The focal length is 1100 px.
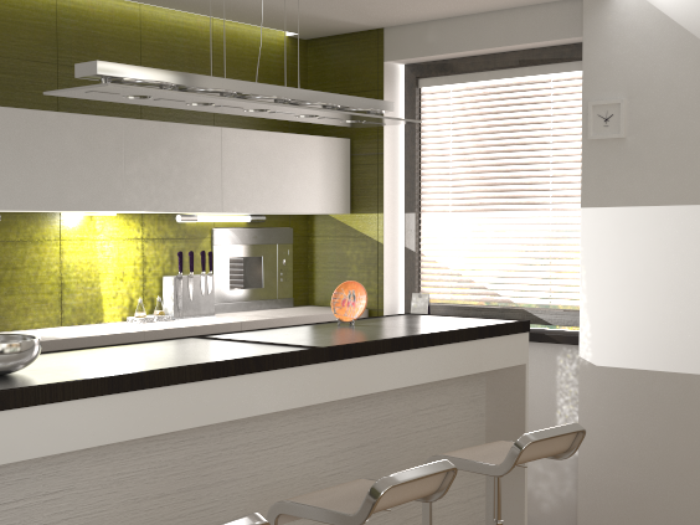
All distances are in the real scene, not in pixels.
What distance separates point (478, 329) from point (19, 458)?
90.9 inches

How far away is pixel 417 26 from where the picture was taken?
609 centimetres

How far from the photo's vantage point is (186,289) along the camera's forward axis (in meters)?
5.61

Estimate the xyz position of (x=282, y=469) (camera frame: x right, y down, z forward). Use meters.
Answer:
(-0.25, 0.76, 4.01)

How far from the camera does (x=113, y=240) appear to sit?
5415 mm

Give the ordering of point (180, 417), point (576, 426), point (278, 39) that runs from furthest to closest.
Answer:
point (278, 39)
point (576, 426)
point (180, 417)

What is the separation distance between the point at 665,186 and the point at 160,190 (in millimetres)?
2341

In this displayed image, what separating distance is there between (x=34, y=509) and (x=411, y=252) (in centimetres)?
353

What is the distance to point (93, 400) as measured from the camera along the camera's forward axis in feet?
9.99

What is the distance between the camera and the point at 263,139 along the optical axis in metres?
5.79

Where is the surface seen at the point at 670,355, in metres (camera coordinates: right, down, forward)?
(1.47, 0.43, 5.16)

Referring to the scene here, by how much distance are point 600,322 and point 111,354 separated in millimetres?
2626

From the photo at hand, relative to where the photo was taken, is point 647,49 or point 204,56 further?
point 204,56

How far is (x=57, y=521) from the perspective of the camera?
320 cm

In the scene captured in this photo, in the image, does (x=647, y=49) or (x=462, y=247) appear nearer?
(x=647, y=49)

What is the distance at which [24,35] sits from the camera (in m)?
4.98

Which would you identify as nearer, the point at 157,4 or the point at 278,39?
the point at 157,4

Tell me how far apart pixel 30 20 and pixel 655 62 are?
9.43 ft

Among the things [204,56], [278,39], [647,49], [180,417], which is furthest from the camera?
[278,39]

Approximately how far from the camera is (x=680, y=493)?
5144 mm

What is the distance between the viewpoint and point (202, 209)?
17.8 ft

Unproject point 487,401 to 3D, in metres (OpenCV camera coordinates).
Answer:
(0.63, 0.64, 5.13)

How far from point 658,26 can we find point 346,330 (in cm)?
206
